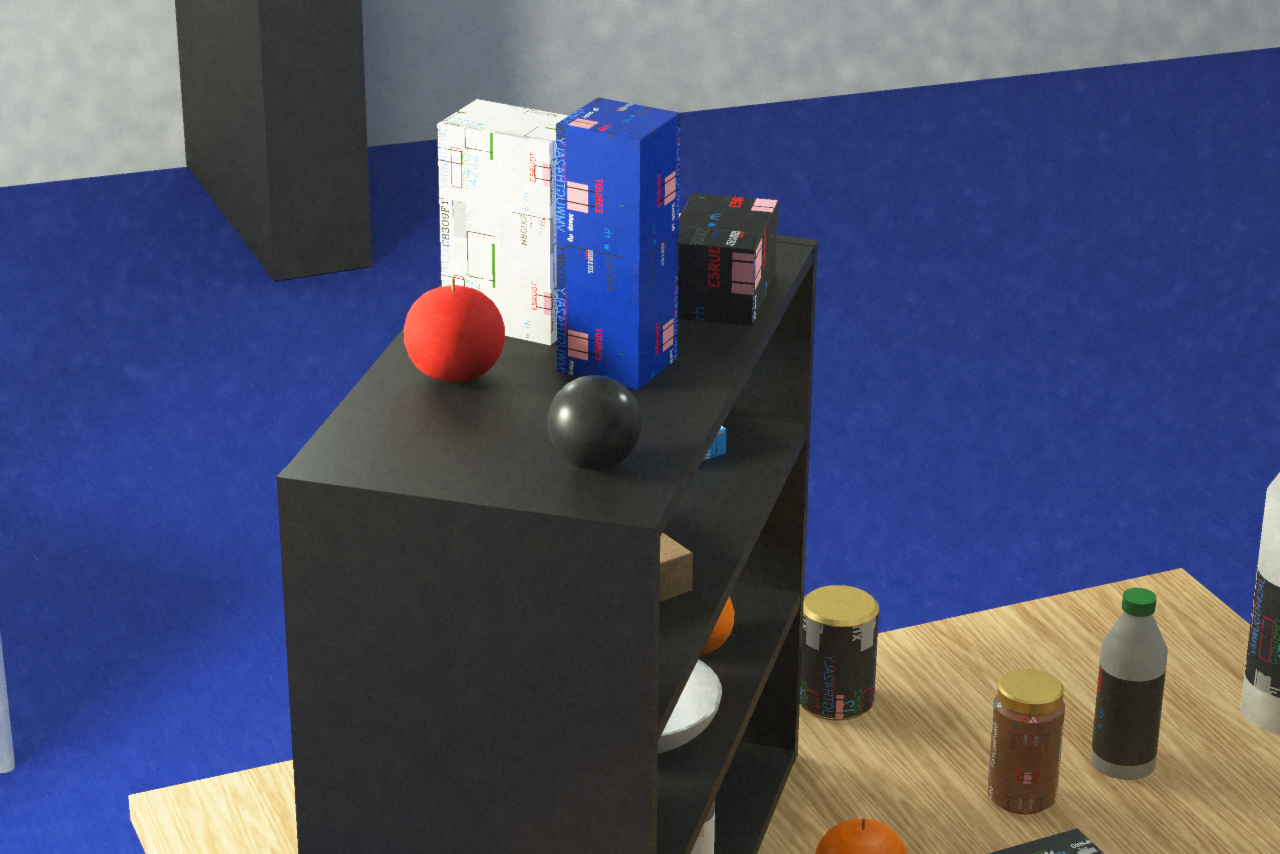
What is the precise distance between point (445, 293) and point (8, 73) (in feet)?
11.536

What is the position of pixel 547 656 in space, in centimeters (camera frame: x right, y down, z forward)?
(-6.5, 16.2, 196.7)

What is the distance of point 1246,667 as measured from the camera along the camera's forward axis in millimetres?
2641

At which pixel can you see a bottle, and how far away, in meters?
[1130,691], 2.515 meters

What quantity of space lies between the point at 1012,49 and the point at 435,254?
156.9 cm

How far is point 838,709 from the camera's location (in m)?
2.633

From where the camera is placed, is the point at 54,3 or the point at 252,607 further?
the point at 54,3

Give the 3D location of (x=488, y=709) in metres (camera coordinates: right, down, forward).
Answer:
(-0.109, 0.203, 2.001)

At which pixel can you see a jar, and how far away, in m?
[1026,741], 2.464 m

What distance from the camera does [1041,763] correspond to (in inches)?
97.49

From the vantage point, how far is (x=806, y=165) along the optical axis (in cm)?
560.6

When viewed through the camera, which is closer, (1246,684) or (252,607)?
(1246,684)

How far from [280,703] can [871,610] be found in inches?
54.44

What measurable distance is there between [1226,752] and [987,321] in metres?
2.383

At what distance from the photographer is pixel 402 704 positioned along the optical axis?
2019 millimetres

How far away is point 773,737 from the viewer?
8.436 feet

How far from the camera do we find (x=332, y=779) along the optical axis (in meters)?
2.066

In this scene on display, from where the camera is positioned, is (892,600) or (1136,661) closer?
(1136,661)

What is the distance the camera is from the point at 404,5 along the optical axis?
5.577 meters
